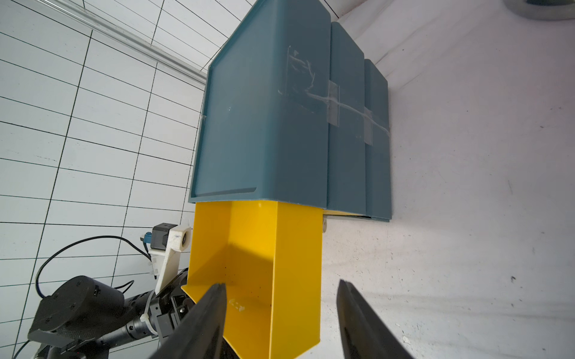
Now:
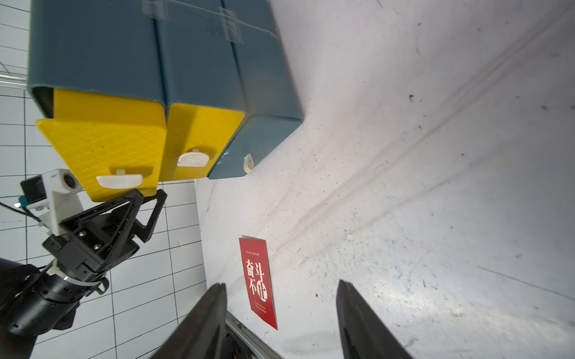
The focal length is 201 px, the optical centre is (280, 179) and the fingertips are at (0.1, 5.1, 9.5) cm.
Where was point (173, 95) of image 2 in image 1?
[332, 204]
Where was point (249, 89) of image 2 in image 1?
[369, 193]
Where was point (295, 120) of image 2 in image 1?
[385, 220]
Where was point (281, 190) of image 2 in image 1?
[340, 256]
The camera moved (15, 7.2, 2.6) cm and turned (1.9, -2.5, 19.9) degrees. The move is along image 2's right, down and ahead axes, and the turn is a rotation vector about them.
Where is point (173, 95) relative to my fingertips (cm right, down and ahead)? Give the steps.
In image 1: (332, 204)
Lens distortion: small
Without the rotation = (332, 204) rotated by (-1.9, 2.5, -19.9) degrees = (348, 190)
Disparity in x = 348 − 173 = 175 px
Pixels from centre = 348 − 280 = 68 px
Depth = (focal length × move right − pixels from centre × move ahead) / disparity = (201 × 15 − 68 × 2.6) / 175 = (3015 − 176.8) / 175 = 2838.2 / 175 = 16.2 cm
Right of the camera ≈ -8.6 cm
Down from the camera ≈ -6.3 cm
Offset = (right, down, depth) − fingertips = (-8.6, -6.3, 16.2) − (0.1, 5.1, 9.5) = (-8.7, -11.4, 6.7) cm
Would closing now pinch that exact spot? no
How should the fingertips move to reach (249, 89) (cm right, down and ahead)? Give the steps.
In image 1: (369, 193)
Lens distortion: small
Without the rotation = (369, 193) rotated by (-1.9, 2.5, -19.9) degrees = (380, 167)
Disparity in x = 380 − 249 = 131 px
Pixels from centre = 380 − 280 = 100 px
Depth = (focal length × move right − pixels from centre × move ahead) / disparity = (201 × 15 − 100 × 2.6) / 131 = (3015 − 260) / 131 = 2755 / 131 = 21.0 cm
Right of the camera ≈ -3.2 cm
Down from the camera ≈ -8.8 cm
Offset = (right, down, depth) − fingertips = (-3.2, -8.8, 21.0) − (0.1, 5.1, 9.5) = (-3.3, -13.9, 11.5) cm
Would closing now pinch that exact spot? no
